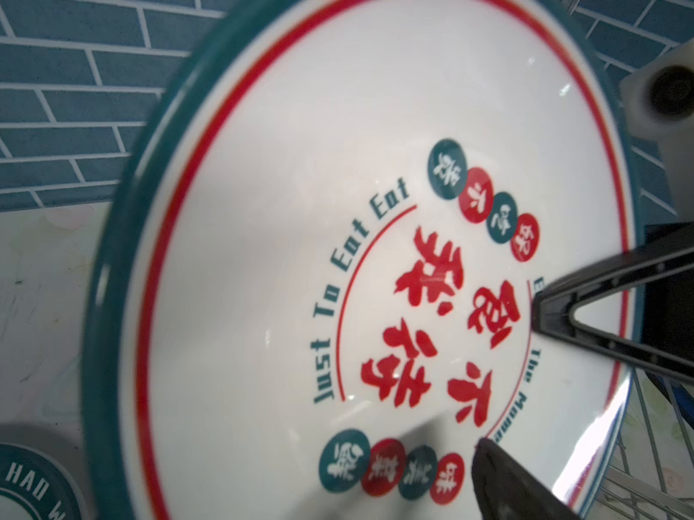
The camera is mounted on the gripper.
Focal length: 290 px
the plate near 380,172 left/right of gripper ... right
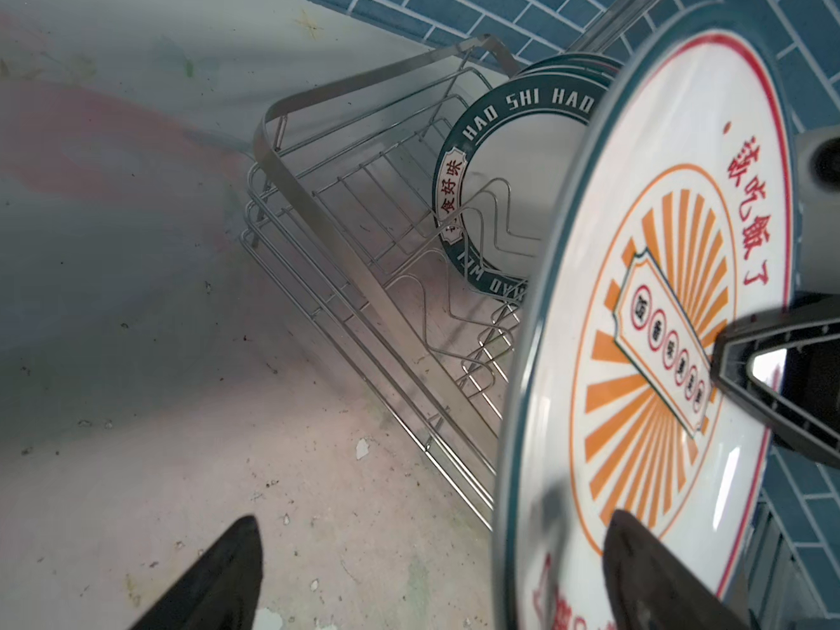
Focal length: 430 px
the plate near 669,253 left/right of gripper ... right
